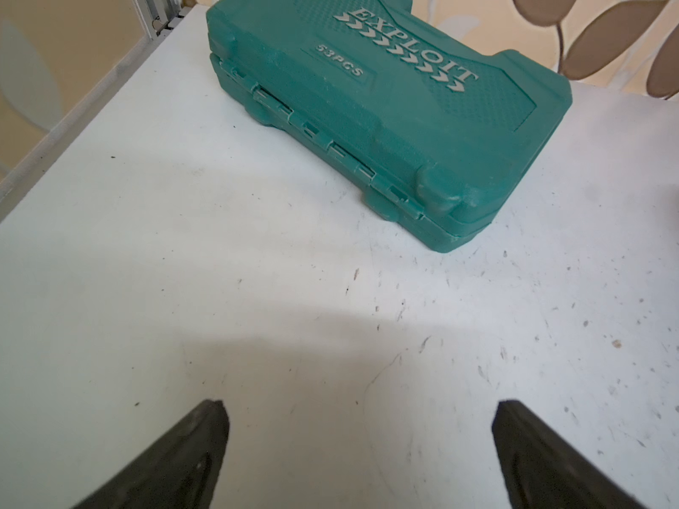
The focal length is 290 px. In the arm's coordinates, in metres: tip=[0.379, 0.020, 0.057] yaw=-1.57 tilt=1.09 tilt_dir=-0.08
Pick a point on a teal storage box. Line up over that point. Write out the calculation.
Teal storage box: at (429, 119)
Going straight down, the gripper lands at: (347, 427)
Offset right in the image ≈ 0.040 m
Offset up in the image ≈ 0.146 m
Image right, in the arm's axes = (cos(yaw), sin(yaw)) = (cos(-1.57), sin(-1.57)) = (0.001, -1.000)
Image up, in the arm's axes = (-sin(yaw), cos(yaw)) = (1.000, 0.001)
Move = offset right × image right + offset up × image up = 0.040 × (0.001, -1.000) + 0.146 × (1.000, 0.001) = (0.146, -0.040) m
Target = tip + move = (0.379, 0.020) + (0.146, -0.040) = (0.525, -0.020) m
Distance to move = √(0.146² + (-0.040)²) = 0.151 m
Lined up already (within 0.02 m)? 0.151 ≥ 0.02, so no
